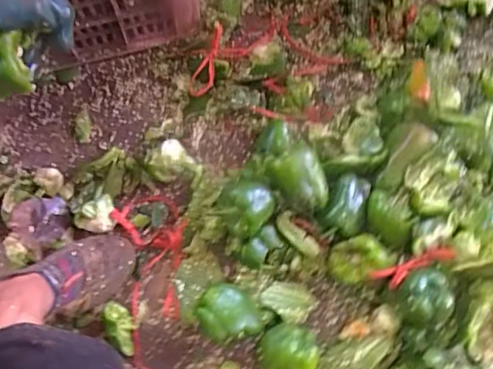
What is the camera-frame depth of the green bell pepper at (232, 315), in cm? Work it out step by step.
Edge pixels: (194, 312), (259, 312)
True size across the line of sight ~ 8.7 cm
Apparent size = 259 - 194 = 65 px
Focal length ~ 500 px
Distance = focal length * true size / apparent size = 500 * 8.7 / 65 = 66.9 cm
